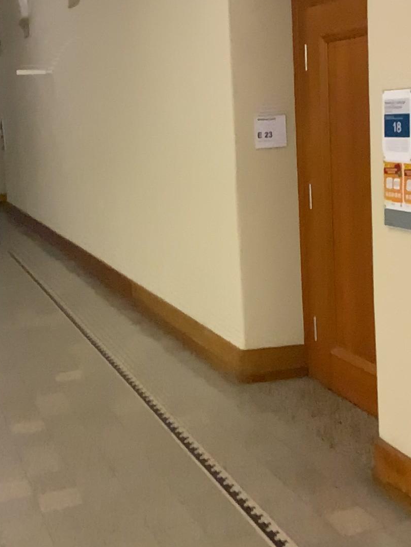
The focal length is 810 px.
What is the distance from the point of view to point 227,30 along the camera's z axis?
15.8 feet

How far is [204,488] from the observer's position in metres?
3.89

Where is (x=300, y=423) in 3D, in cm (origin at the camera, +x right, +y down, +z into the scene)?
(53, 84, 463)

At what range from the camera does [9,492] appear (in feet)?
13.0

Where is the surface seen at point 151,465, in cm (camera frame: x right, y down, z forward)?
(-27, 96, 417)

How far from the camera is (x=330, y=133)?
471 cm

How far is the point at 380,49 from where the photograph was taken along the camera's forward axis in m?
3.32

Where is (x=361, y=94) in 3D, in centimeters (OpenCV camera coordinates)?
(85, -97, 435)

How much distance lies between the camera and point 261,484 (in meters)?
3.90

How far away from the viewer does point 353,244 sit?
4.62 meters

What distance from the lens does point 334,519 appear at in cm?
355

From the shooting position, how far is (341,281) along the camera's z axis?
4.79 metres
